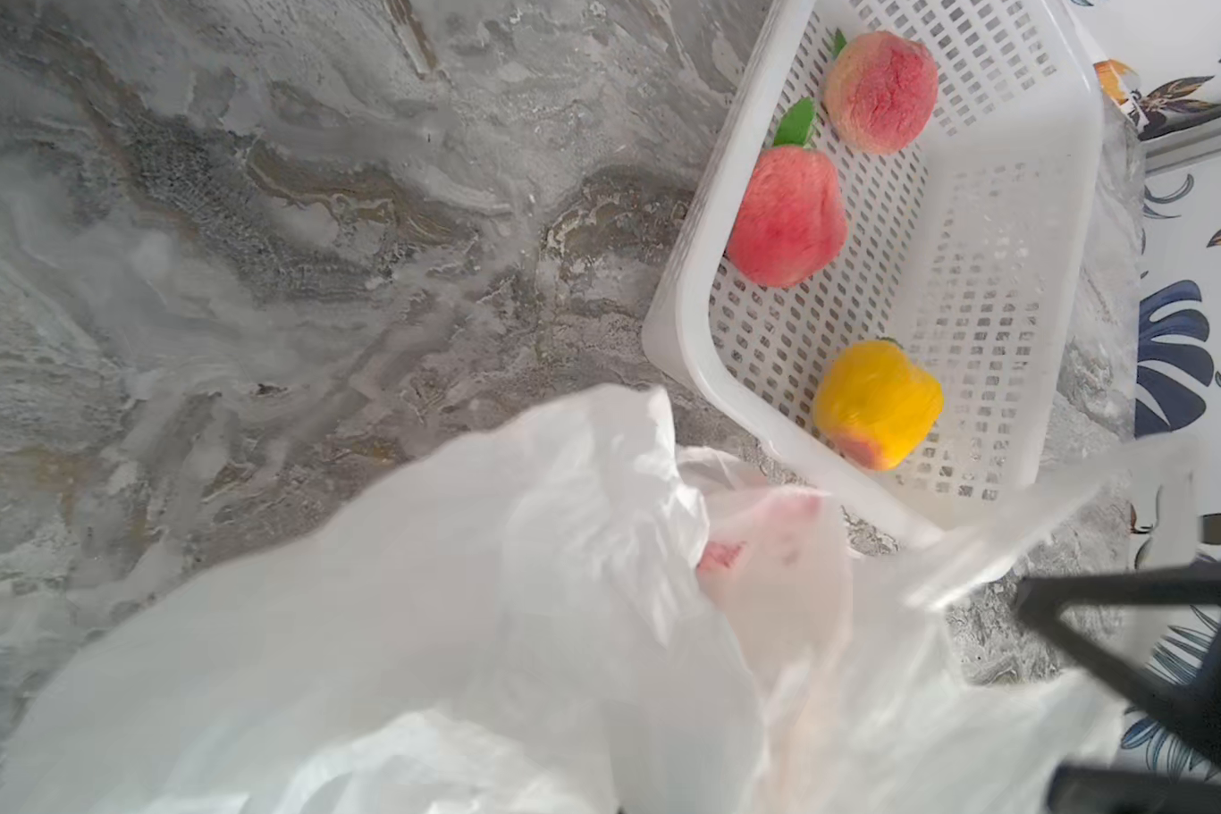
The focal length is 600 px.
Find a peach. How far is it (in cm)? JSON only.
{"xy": [883, 79], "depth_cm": 37.2}
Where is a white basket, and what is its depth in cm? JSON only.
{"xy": [955, 270], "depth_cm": 45.7}
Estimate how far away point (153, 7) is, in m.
0.216
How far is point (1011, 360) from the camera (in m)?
0.411
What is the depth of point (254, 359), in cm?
23.2
